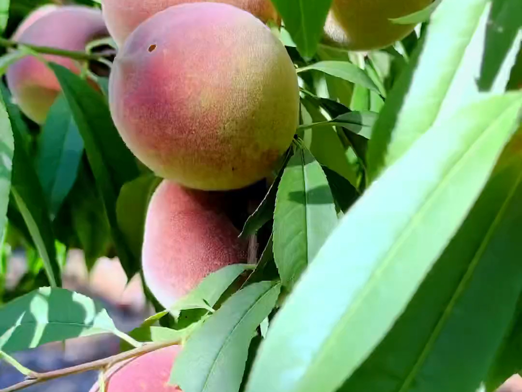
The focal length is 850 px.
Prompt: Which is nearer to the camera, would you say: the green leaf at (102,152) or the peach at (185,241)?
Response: The peach

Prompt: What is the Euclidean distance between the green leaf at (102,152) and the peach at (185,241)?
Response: 8 centimetres

